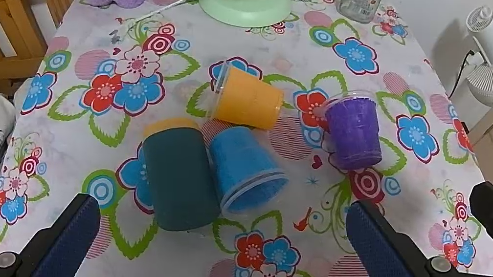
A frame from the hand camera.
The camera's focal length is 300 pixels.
If the purple cup at pixel (350, 115) were shoved to the right across the picture, would it head toward the edge or the middle? The edge
Suppose the blue cup at pixel (249, 179) is to be moved into the purple cup at pixel (350, 115)'s column of the photo. Is the needed shift toward the right? Yes
In a Cartesian frame with y pointing up over the image, would subtracting the y of the orange cup at pixel (244, 99) from the y of the blue cup at pixel (249, 179) give a negative or positive number? Negative
